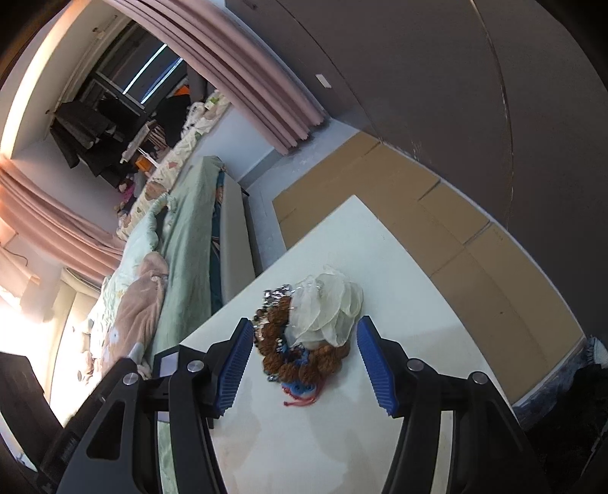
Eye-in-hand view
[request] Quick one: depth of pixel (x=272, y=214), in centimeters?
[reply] 131.5 cm
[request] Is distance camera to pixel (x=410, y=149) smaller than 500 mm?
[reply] no
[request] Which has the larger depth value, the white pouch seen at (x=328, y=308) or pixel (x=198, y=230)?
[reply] pixel (x=198, y=230)
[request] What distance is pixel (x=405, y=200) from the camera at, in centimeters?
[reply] 78.8 cm
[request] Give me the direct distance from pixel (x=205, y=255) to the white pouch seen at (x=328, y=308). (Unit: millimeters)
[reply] 656 mm
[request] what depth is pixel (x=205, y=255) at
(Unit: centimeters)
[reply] 74.1 cm
